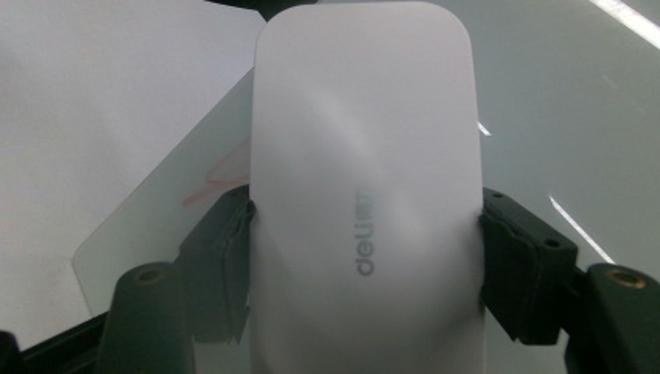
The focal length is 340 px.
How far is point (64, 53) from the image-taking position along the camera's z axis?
0.891 feet

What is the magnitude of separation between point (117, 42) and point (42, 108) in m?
0.111

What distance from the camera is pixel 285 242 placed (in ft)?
0.284

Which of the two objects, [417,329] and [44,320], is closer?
[417,329]

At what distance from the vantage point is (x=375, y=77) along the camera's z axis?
91 millimetres

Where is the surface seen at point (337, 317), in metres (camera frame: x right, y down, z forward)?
(0.002, 0.032, 0.083)

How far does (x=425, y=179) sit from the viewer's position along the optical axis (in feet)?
0.284

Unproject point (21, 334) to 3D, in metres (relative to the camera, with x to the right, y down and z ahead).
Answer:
(-0.148, 0.071, 0.161)

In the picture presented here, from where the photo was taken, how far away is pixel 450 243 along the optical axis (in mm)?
85

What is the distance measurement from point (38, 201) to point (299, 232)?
20.0cm

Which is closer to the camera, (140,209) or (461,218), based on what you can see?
(461,218)

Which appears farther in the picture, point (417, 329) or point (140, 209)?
point (140, 209)

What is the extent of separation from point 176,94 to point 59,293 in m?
0.198

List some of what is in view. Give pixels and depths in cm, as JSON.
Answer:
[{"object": "white rounded plastic eraser", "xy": [361, 194], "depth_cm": 8.6}]

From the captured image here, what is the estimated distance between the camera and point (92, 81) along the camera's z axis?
0.888 ft

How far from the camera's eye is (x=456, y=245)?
8.5 cm

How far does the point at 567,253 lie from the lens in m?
0.066

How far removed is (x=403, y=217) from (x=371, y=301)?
2.2 centimetres
